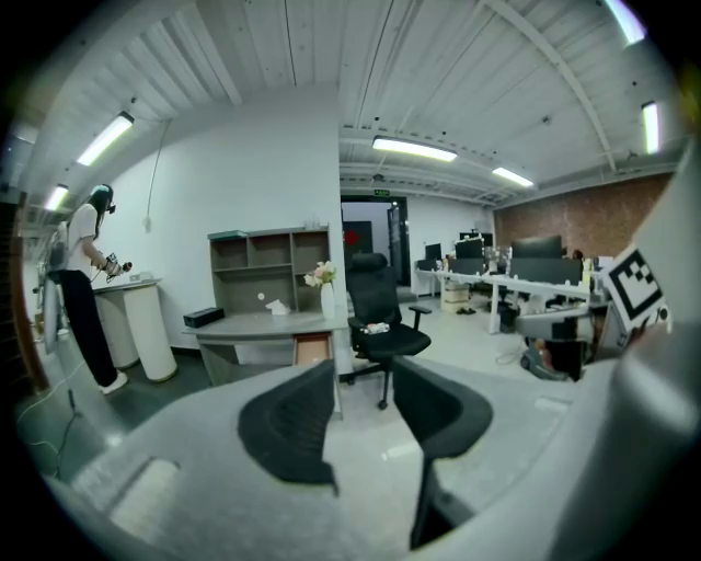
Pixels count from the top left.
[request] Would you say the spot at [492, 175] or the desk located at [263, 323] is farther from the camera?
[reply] The spot at [492, 175]
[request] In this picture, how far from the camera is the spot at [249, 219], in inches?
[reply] 42.6 in
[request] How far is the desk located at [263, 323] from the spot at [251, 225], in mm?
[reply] 744 mm
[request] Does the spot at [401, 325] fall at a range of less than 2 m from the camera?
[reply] Yes
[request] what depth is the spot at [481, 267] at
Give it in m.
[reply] 1.982 m
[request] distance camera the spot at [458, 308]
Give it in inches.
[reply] 108.8 in
